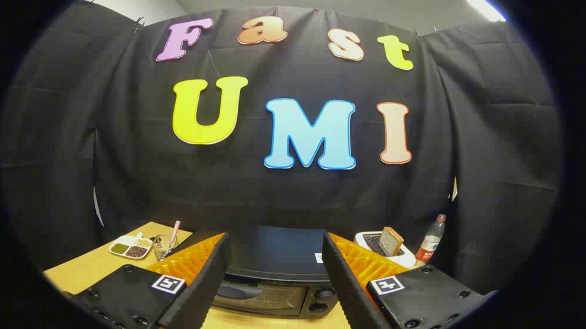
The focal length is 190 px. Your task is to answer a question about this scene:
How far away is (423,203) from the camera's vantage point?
0.711 m

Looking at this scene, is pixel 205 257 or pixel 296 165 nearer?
pixel 205 257

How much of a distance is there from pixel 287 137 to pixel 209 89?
1.224 feet

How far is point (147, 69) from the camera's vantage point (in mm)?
587

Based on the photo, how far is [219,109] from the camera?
641 millimetres

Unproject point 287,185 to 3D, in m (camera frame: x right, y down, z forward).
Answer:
(-0.016, 0.087, 0.679)

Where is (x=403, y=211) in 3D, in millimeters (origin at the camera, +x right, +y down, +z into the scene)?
(496, 248, 717)

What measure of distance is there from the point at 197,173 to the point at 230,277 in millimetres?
509

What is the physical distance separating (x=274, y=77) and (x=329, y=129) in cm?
31.0

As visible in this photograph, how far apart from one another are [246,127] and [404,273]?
66.4 centimetres

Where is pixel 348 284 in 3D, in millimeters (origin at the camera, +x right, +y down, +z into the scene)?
(31, 74, 79)

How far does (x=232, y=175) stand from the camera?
0.663 metres

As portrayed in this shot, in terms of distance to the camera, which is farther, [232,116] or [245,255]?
[232,116]

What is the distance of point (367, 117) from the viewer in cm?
68.3

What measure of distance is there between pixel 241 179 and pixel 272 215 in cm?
19.3

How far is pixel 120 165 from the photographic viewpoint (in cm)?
57.0

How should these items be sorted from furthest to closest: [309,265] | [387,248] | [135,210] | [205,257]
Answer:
1. [135,210]
2. [387,248]
3. [309,265]
4. [205,257]

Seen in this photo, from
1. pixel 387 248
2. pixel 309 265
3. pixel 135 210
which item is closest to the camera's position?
pixel 309 265

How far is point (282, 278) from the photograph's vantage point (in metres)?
0.262

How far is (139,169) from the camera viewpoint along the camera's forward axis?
0.623 metres

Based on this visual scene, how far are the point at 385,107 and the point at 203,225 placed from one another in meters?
0.922

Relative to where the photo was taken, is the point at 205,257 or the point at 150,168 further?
the point at 150,168

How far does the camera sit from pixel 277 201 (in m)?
0.680
